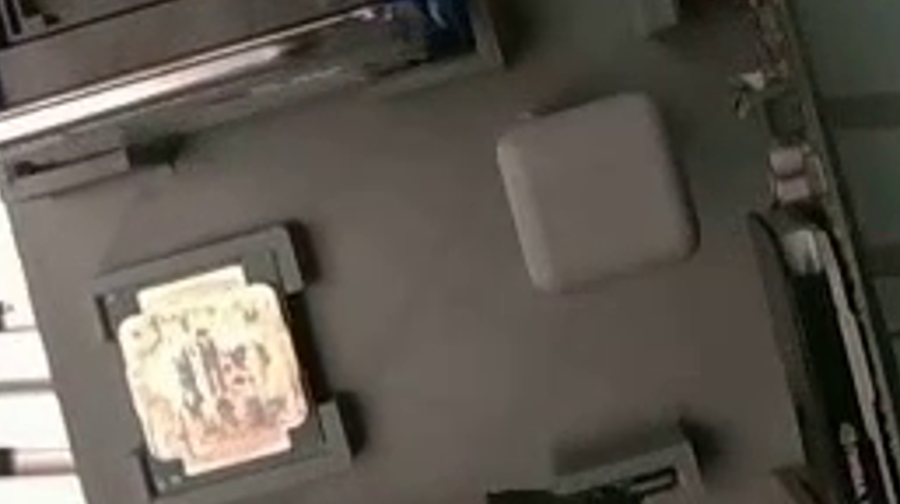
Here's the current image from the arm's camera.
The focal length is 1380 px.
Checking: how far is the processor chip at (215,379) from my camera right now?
Close to 35.2 cm.

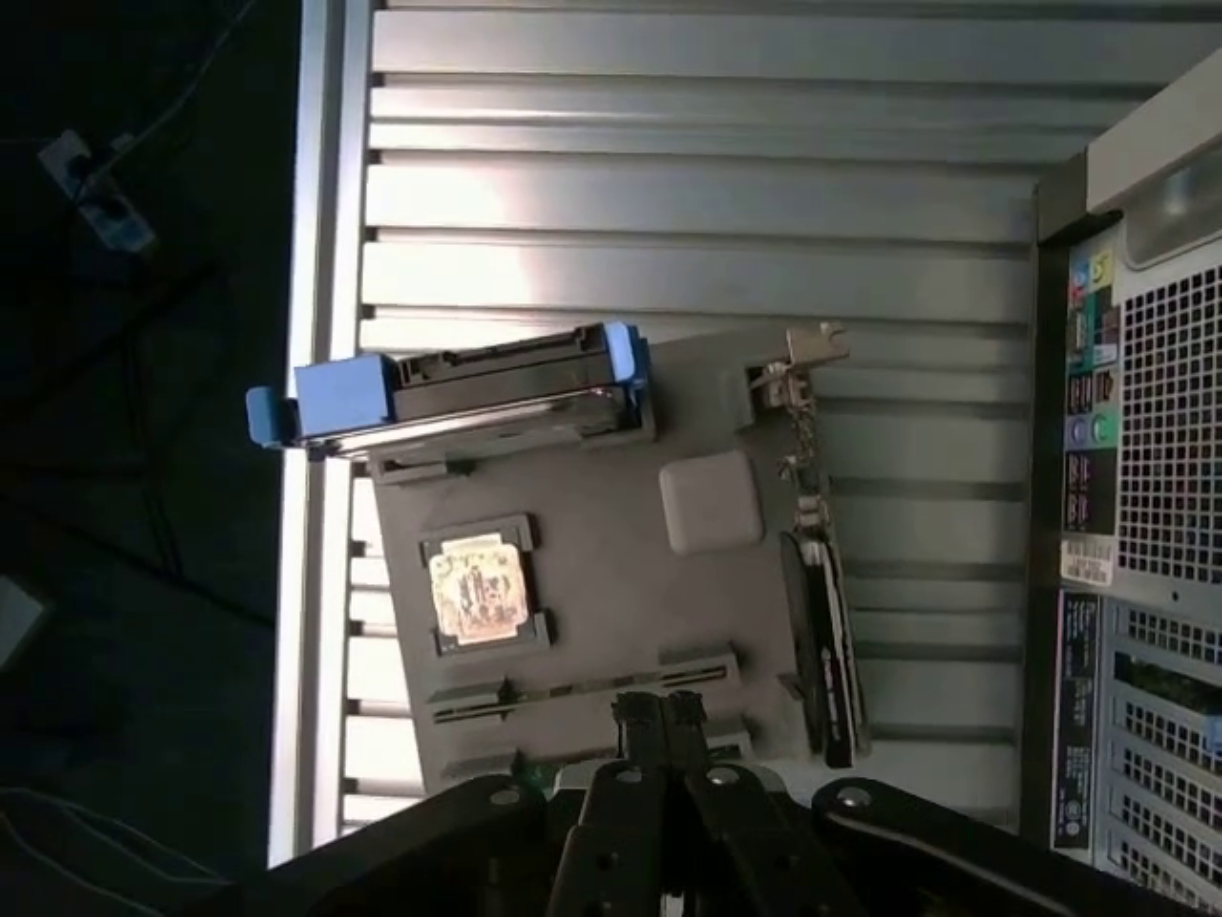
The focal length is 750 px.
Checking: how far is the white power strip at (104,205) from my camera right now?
Close to 120.2 cm.

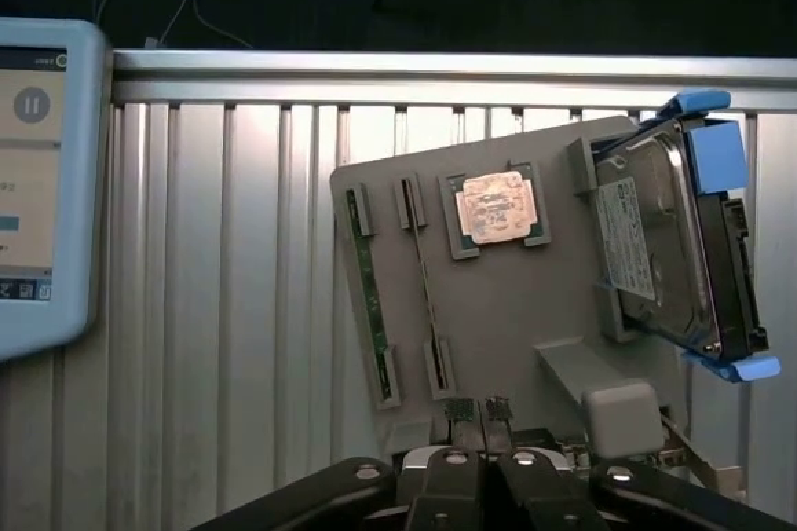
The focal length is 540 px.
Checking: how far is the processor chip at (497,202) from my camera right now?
Close to 34.8 cm.

